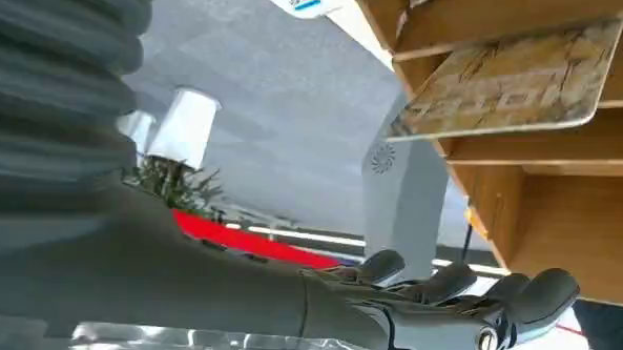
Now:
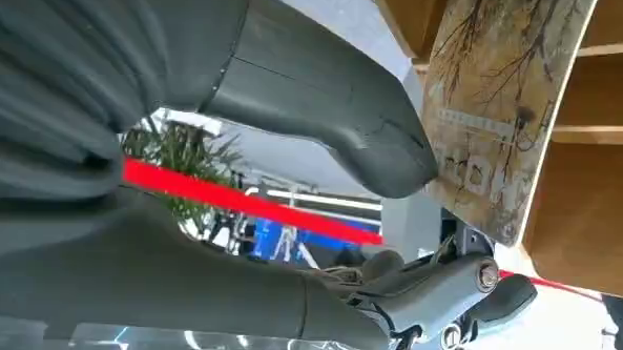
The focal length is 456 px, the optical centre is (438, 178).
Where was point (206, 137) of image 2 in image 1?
[186, 172]
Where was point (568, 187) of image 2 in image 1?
[535, 209]
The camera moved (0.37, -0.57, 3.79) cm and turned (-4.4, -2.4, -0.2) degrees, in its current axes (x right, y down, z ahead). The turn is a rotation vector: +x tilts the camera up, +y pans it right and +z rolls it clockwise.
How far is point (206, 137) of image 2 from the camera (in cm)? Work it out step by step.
Same point in image 1: (186, 172)
Lens distortion: small
Without the rotation = (186, 172) rotated by (4.4, 2.4, 0.2) degrees = (210, 137)
Parallax in x = 210 - 206 = 4 px, too small to triangulate
Estimated depth ~ 262.2 cm
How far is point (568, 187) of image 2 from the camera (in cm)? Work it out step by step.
Same point in image 1: (535, 209)
Lens distortion: small
Without the rotation = (535, 209) rotated by (4.4, 2.4, 0.2) degrees = (555, 174)
Parallax in x = 555 - 568 = -13 px
Pixels from centre = 555 - 438 = 117 px
Depth = (focal length * move right - pixels from centre * move ahead) / parallax = (456 * 0.37 - 117 * 3.79) / (-13) = (168.72 - 443.43) / (-13) = -274.71 / (-13) = 21.1 cm
